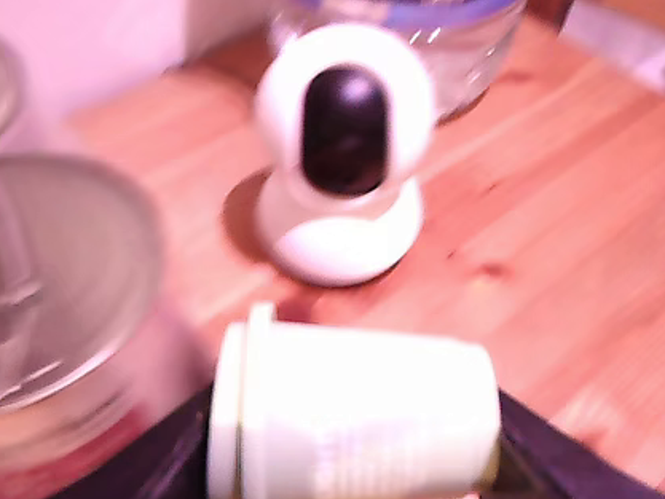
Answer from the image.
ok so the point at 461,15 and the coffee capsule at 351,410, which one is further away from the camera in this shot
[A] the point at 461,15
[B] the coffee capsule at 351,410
A
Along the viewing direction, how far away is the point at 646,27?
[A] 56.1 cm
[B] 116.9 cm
A
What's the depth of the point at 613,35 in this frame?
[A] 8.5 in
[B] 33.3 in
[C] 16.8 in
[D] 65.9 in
B
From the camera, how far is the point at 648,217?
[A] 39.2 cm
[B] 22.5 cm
A
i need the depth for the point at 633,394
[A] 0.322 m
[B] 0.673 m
A
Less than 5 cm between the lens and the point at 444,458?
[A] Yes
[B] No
B
